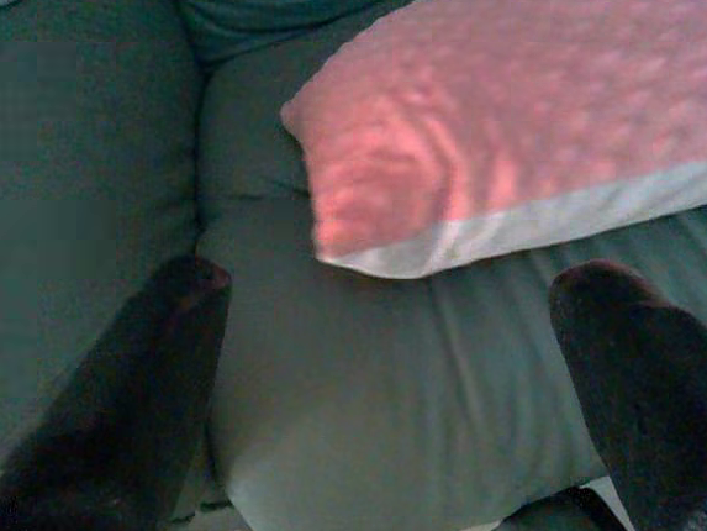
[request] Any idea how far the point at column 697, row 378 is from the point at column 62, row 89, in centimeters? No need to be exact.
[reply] 42 centimeters.
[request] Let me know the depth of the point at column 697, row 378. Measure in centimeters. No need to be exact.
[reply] 6 centimeters.
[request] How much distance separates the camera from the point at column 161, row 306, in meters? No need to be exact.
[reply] 0.08 meters.
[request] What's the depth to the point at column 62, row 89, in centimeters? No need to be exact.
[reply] 36 centimeters.
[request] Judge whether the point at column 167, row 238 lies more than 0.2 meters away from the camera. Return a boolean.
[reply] True
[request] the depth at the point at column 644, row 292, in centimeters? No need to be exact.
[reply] 8 centimeters.
